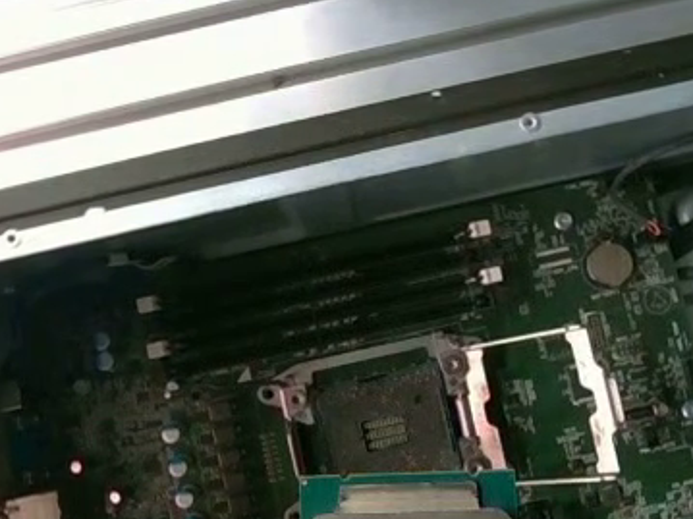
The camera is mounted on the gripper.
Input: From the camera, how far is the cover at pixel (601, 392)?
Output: 0.291 meters
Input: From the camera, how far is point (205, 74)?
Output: 0.375 meters
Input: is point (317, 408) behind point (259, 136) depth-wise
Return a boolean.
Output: true
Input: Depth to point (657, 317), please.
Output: 0.338 meters
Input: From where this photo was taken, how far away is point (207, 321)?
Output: 0.344 meters
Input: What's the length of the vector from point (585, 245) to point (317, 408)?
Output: 0.140 meters
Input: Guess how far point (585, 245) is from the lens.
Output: 0.342 meters
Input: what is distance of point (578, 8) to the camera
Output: 0.367 meters
